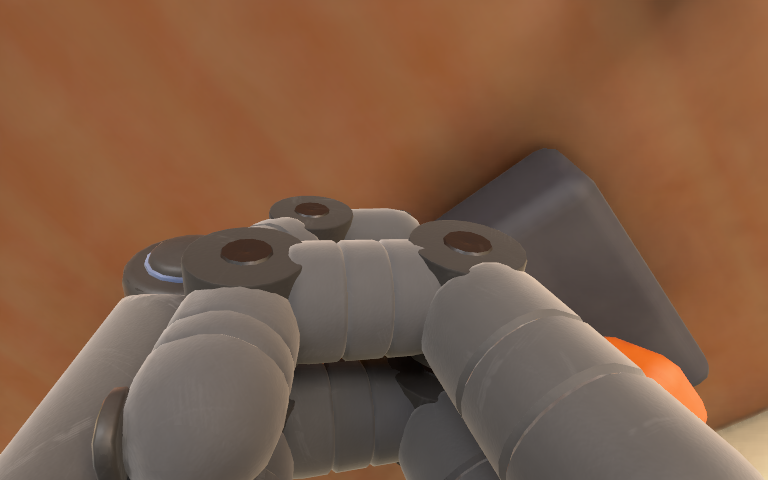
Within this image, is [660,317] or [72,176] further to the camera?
[72,176]

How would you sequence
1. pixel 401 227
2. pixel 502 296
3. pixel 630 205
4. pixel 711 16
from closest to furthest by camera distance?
pixel 502 296 < pixel 401 227 < pixel 711 16 < pixel 630 205

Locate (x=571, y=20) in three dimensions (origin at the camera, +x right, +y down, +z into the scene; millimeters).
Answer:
(80, -94, 191)

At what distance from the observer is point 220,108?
0.698ft

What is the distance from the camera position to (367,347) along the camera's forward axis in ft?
0.260

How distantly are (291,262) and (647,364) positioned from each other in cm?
12.9

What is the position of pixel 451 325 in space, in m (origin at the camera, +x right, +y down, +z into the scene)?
(0.011, 0.014, 0.073)

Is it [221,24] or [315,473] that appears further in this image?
[221,24]

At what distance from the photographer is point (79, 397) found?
0.061 m

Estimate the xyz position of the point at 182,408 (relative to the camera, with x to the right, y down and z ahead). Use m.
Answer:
(-0.023, 0.019, 0.050)

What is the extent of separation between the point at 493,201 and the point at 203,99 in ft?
0.469

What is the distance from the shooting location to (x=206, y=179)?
0.229 meters

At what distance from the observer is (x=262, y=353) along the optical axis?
0.060 m

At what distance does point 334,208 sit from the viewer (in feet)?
0.437

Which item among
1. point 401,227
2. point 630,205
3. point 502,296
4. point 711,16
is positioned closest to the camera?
point 502,296

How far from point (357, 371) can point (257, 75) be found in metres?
0.160

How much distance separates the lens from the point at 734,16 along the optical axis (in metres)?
0.188

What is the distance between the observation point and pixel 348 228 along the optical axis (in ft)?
0.419

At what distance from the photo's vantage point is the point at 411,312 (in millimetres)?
78

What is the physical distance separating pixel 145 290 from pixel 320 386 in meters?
0.039

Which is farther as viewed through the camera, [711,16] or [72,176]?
[72,176]

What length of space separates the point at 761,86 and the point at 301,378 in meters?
0.235

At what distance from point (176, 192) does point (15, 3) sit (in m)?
0.102
